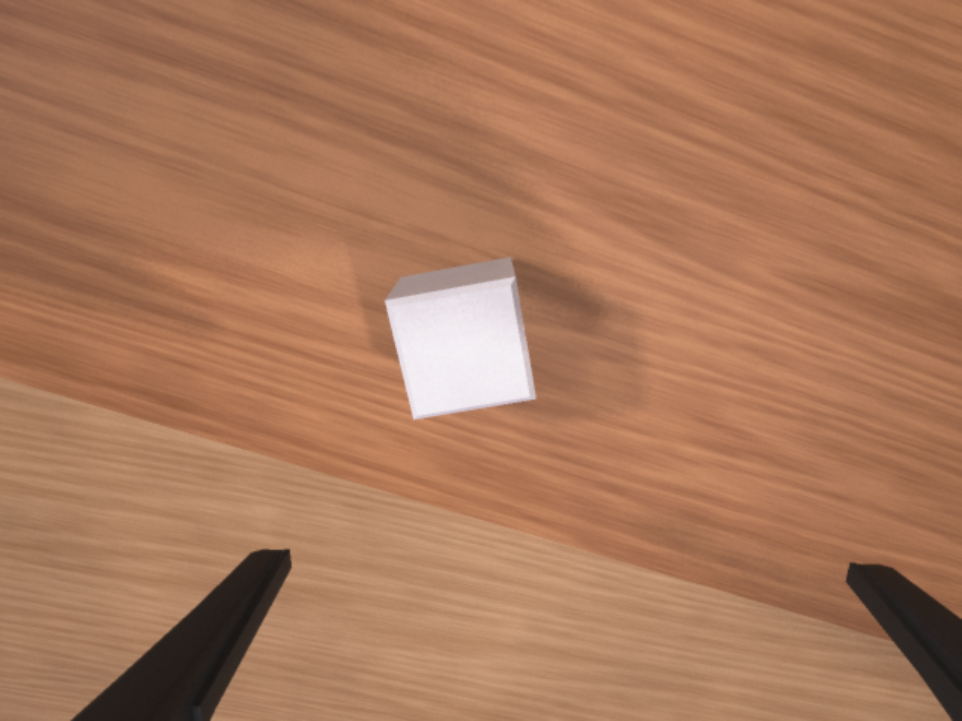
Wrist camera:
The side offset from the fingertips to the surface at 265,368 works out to three inches left.
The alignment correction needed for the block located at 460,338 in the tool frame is one inch left and one inch up.
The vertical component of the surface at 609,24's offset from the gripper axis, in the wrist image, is four inches up.
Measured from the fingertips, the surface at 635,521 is four inches away.
